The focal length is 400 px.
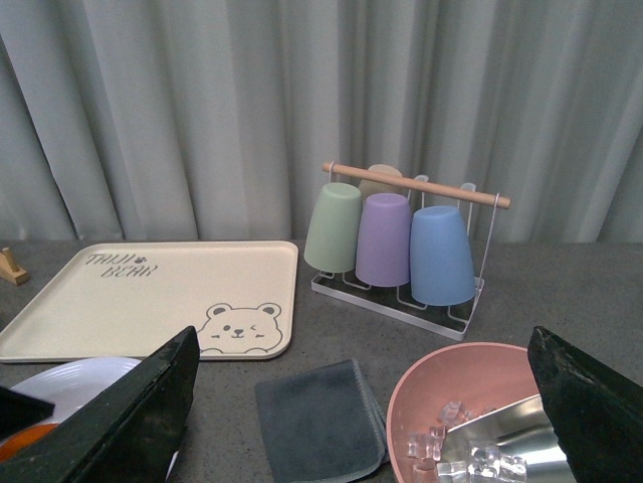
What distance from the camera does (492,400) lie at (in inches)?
15.33

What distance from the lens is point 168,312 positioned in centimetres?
57.6

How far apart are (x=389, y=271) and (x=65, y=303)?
0.48m

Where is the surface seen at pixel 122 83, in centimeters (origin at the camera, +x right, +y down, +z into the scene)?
(-30.1, -24.6, 59.8)

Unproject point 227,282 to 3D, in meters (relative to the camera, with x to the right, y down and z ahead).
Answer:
(-0.151, 0.057, 0.641)

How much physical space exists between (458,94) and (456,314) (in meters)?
0.35

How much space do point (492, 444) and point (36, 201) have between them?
0.80 meters

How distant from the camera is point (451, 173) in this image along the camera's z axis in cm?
70.8

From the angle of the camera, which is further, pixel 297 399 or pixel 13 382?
pixel 13 382

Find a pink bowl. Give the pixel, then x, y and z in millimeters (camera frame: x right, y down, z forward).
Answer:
[427, 386], at (99, 132, 374)

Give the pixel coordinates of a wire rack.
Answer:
[402,303]

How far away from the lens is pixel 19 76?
0.59 metres

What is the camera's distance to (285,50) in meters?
0.62

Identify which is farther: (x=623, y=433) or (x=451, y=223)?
(x=451, y=223)

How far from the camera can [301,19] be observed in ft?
1.94

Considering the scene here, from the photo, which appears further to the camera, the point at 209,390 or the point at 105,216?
the point at 105,216

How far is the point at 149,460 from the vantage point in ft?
0.25

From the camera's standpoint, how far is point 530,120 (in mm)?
661

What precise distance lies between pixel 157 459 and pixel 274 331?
0.47m
